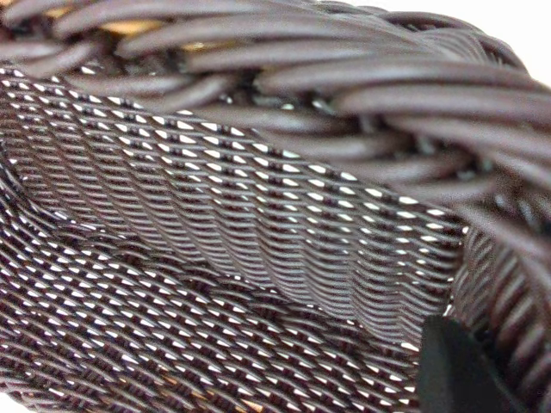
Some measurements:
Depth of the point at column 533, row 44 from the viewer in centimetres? 28.9 cm
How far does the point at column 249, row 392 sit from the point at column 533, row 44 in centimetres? 23.7 cm
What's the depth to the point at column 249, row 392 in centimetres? 23.5 cm
